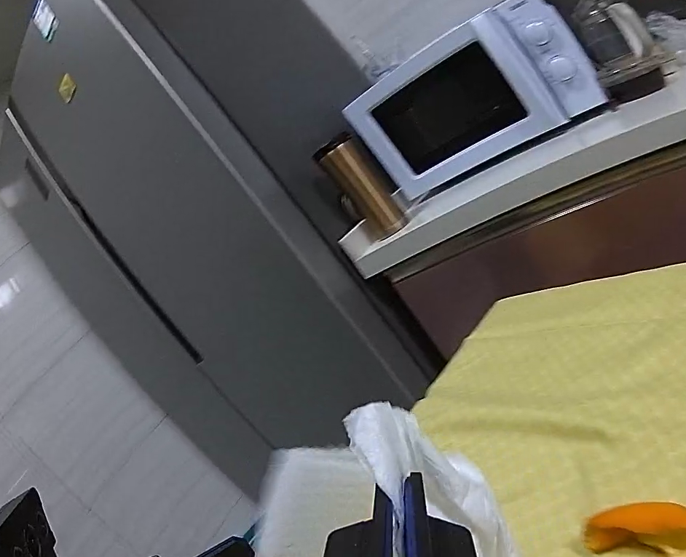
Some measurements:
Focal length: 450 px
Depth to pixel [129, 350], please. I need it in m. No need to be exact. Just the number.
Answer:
1.25
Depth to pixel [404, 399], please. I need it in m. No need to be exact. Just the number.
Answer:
0.80
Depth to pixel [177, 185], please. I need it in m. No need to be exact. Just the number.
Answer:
0.79
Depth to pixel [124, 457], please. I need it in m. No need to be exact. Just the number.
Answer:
1.23
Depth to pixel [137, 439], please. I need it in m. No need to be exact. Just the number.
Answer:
1.28
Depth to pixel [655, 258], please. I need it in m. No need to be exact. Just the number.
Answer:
0.53
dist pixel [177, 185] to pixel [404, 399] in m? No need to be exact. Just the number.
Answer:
0.59
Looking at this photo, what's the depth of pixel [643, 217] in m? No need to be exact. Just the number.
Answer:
0.52
